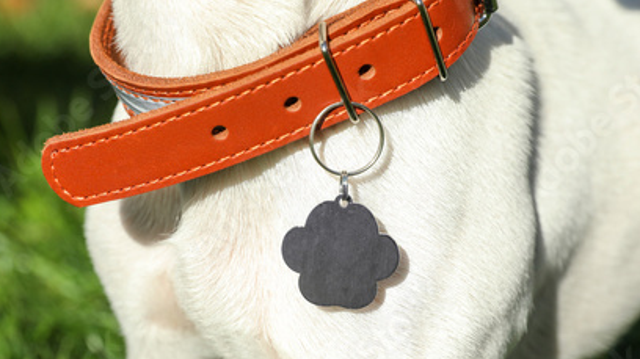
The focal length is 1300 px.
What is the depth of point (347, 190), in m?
0.420
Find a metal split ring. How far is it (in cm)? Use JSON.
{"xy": [319, 124], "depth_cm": 42.0}
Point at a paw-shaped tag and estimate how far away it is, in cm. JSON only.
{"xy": [339, 254], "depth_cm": 41.8}
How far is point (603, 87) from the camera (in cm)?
54.1
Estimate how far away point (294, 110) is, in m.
0.415
